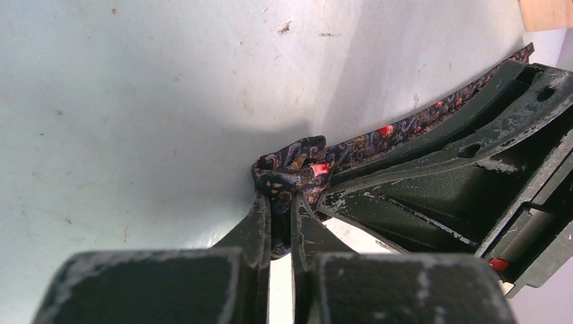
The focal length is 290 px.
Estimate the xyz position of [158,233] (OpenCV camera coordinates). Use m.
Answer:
(-0.054, 0.030, 0.120)

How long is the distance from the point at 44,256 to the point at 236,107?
89mm

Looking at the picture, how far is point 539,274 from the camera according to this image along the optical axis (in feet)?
0.401

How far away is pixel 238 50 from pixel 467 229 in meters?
0.135

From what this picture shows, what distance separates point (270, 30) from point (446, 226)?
12.6 centimetres

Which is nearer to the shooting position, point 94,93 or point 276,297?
point 276,297

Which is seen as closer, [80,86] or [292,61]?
[80,86]

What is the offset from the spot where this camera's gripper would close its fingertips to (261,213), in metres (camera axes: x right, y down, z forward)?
(-0.008, 0.001, -0.043)

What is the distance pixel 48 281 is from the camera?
9.8 centimetres

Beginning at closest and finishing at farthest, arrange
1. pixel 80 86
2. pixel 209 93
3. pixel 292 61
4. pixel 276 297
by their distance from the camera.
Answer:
pixel 276 297
pixel 80 86
pixel 209 93
pixel 292 61

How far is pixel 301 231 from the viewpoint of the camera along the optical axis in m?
0.091

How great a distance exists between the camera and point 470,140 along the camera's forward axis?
128 millimetres

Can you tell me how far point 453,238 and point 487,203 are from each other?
0.073 ft

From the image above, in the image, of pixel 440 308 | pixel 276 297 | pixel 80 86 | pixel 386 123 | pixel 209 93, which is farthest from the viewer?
pixel 386 123

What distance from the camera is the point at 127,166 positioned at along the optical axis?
107 mm

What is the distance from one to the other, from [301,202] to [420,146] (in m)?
0.077

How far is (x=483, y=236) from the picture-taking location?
0.423ft

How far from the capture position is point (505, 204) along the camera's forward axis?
12.2 cm

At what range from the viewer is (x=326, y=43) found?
0.162m

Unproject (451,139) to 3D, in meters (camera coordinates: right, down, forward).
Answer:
(0.082, -0.012, 0.146)

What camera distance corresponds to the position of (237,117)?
0.134m

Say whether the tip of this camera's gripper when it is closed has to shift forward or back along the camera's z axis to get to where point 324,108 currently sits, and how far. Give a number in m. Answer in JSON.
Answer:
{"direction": "forward", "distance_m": 0.023}

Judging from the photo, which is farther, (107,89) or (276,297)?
(107,89)

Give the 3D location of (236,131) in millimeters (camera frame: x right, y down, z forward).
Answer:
(-24, -14, 136)

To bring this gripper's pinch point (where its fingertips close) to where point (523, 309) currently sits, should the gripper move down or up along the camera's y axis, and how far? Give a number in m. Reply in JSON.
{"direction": "down", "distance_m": 0.315}

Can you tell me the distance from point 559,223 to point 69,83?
0.184 meters

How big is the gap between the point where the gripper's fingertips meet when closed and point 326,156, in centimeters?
4.1
